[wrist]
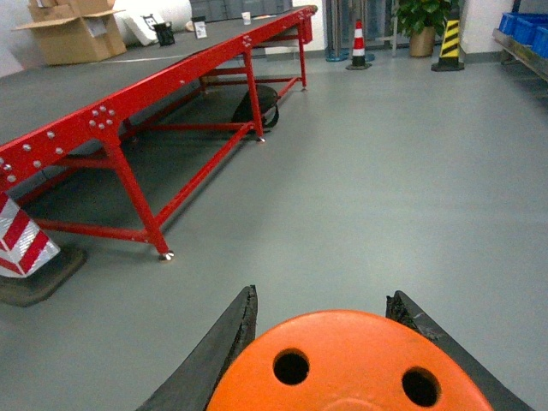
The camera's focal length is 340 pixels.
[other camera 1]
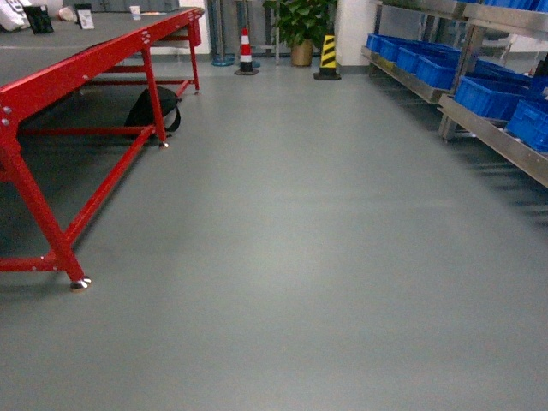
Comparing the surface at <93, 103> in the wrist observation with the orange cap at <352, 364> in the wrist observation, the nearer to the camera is the orange cap at <352, 364> in the wrist observation.
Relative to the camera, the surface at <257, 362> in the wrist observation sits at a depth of 0.064 m.
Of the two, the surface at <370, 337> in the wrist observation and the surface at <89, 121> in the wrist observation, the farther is the surface at <89, 121> in the wrist observation.
